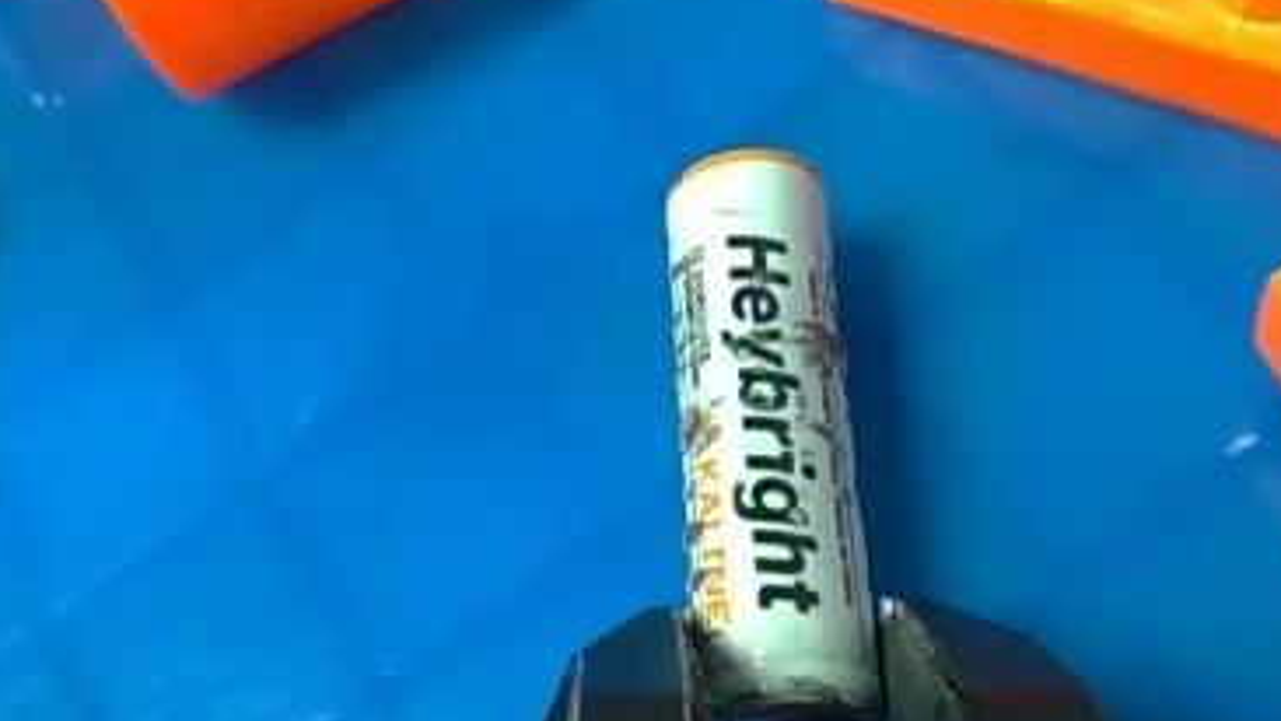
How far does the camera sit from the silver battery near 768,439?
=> About 10.3 cm.
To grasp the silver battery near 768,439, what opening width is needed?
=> Best guess: 1.3 cm.
